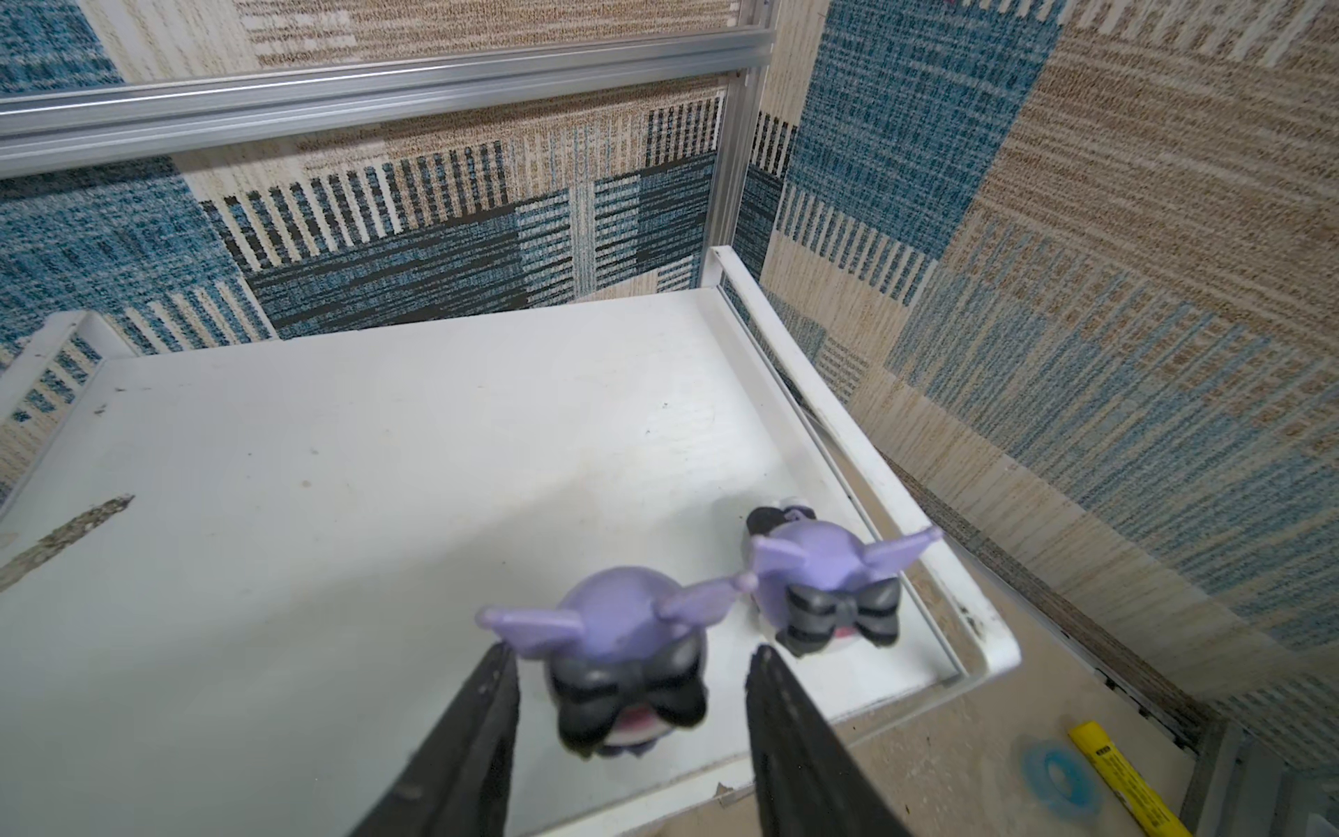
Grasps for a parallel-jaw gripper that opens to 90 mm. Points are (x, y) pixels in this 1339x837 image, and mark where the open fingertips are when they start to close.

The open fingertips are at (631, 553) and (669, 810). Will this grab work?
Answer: Yes

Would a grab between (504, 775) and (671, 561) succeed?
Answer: Yes

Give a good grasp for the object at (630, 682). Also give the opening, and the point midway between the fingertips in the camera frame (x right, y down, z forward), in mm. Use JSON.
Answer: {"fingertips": [[606, 552], [635, 825]], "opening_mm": 54, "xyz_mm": [-6, 58, 110]}

